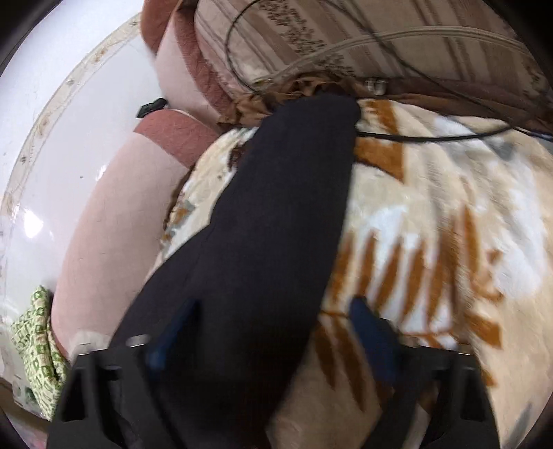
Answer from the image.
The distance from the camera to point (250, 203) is 15.3 cm.
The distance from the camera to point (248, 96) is 31.3 cm.
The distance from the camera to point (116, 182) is 36.4 cm.
